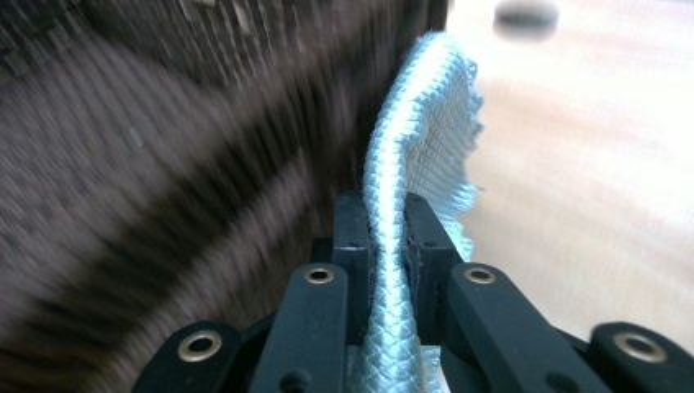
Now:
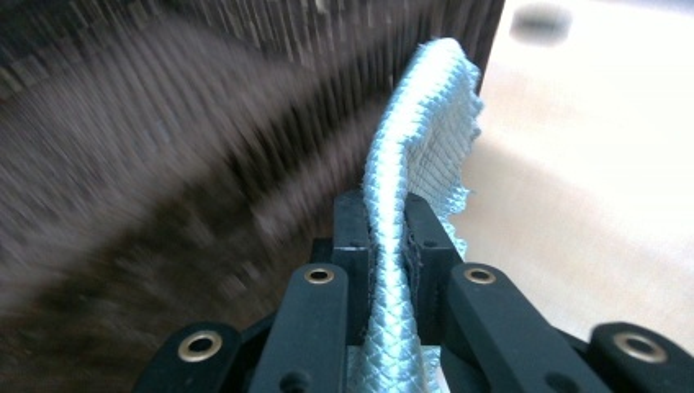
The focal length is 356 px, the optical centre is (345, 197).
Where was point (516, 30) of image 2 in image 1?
[498, 25]
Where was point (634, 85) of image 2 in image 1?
[625, 85]
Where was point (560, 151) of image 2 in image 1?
[546, 161]
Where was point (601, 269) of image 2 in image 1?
[591, 298]
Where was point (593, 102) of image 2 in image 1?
[581, 104]
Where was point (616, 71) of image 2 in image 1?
[606, 69]
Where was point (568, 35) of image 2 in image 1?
[557, 31]
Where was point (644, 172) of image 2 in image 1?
[637, 184]
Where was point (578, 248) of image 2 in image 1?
[566, 273]
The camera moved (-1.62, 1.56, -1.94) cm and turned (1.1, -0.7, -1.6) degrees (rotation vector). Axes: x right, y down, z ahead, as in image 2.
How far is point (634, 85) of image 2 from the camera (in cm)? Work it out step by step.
Match in image 1: (625, 85)
Lens distortion: small
Without the rotation = (625, 85) rotated by (-1.1, 0.7, 1.6) degrees = (633, 99)
Shift in y = 99 − 85 = 14 px
Pixels from centre = 99 − 197 = -98 px
Depth = (focal length × move down − pixels from centre × move ahead) ÷ shift = (356 × 1.56 − (-98) × (-1.94)) ÷ 14 = (555.36 − 190.12) ÷ 14 = 365.24 ÷ 14 = 26.1 cm
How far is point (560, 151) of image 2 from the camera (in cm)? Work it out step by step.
Match in image 1: (546, 161)
Lens distortion: small
Without the rotation = (546, 161) rotated by (-1.1, 0.7, 1.6) degrees = (552, 173)
Shift in y = 173 − 151 = 22 px
Pixels from centre = 173 − 197 = -24 px
Depth = (focal length × move down − pixels from centre × move ahead) ÷ shift = (356 × 1.56 − (-24) × (-1.94)) ÷ 22 = (555.36 − 46.56) ÷ 22 = 508.8 ÷ 22 = 23.1 cm
